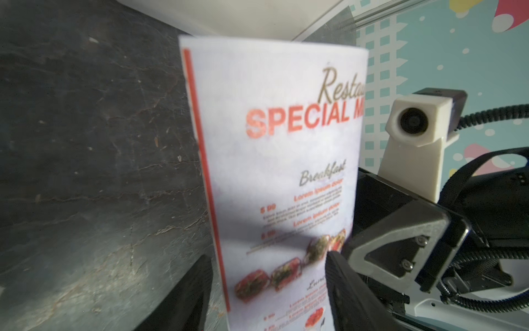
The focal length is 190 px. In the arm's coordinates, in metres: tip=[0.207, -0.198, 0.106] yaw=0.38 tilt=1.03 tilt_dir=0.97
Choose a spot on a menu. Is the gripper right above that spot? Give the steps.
Menu: pixel (280, 172)
Going straight down, the gripper lands at: (267, 265)
Gap right in the picture ≈ -0.016 m, after correcting for the viewing angle (in raw pixels, the point is right of the landing spot)
Gap up in the picture ≈ 0.045 m
Picture right, in the arm's axes = (cos(yaw), sin(yaw)) = (cos(0.38), sin(0.38)) = (0.929, 0.371)
Picture up, in the arm's axes = (-sin(yaw), cos(yaw)) = (-0.371, 0.929)
Move = gap right × picture right + gap up × picture up = -0.016 × (0.929, 0.371) + 0.045 × (-0.371, 0.929) = (-0.032, 0.036) m
Goal = tip + move = (0.207, -0.198) + (-0.032, 0.036) = (0.175, -0.162) m
Distance to move = √((-0.032)² + 0.036²) = 0.048 m
Lined up (within 0.02 m)? 0.048 ≥ 0.02, so no
